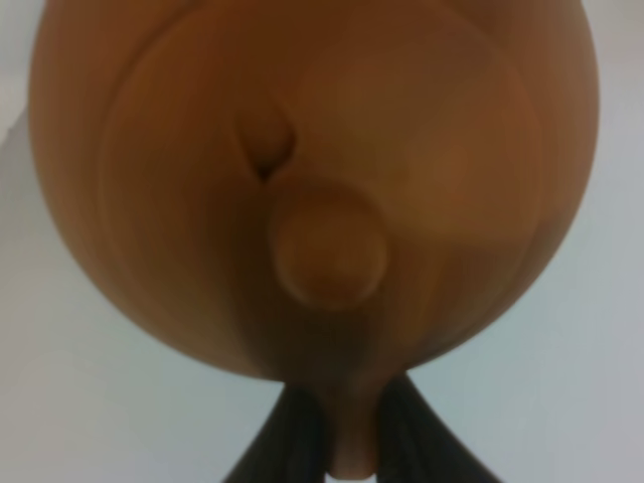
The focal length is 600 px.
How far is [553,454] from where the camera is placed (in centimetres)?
21.5

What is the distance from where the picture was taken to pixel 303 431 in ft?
0.300

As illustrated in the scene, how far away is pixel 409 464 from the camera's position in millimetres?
83

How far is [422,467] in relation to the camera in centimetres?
8.1

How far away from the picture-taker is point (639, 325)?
0.203 m

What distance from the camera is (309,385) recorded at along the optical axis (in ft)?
0.347

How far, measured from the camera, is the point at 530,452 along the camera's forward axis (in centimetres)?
21.5

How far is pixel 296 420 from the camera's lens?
0.095 metres

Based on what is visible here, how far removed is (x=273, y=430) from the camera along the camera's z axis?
0.093m
